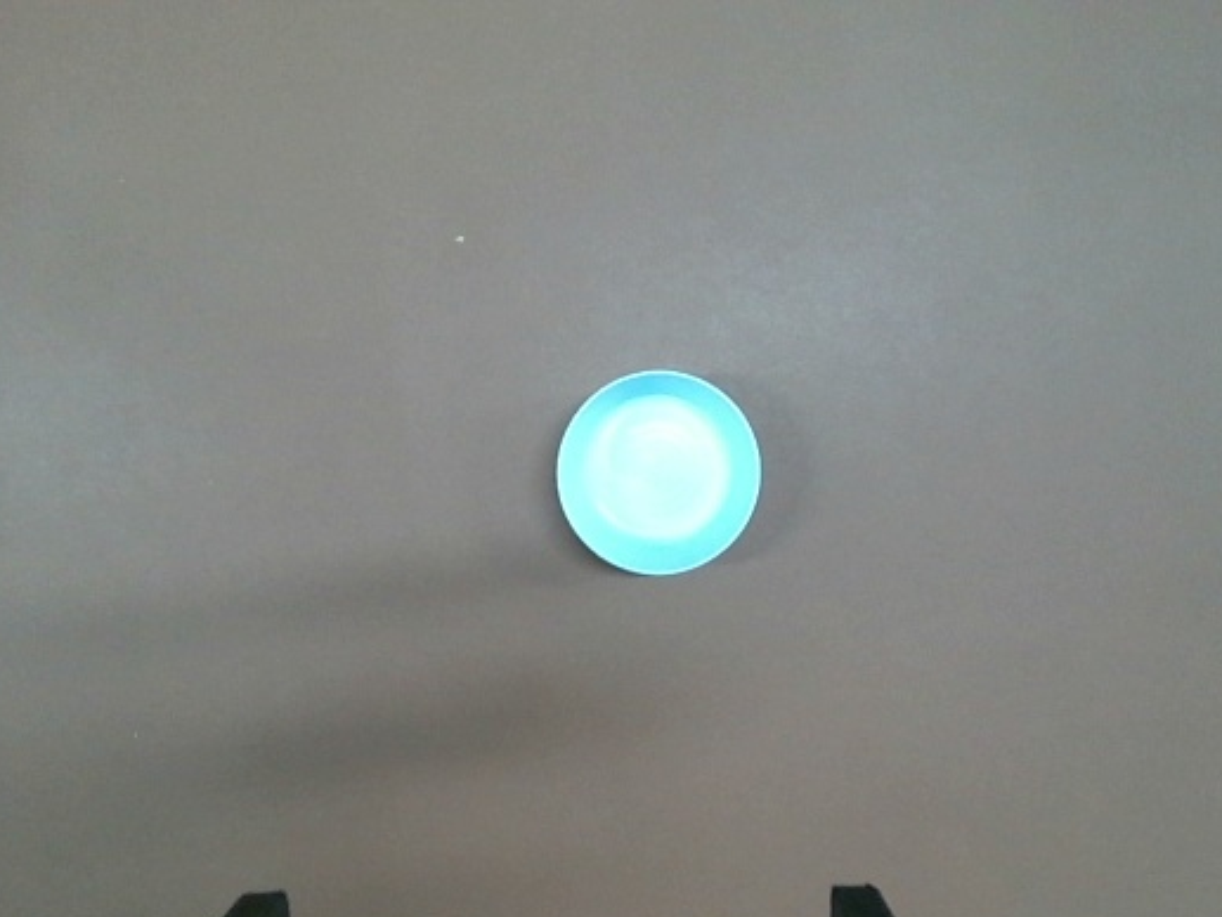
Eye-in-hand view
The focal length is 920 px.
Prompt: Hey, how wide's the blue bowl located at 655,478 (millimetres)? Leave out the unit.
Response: 124

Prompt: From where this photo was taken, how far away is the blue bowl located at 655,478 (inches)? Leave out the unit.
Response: 22.6

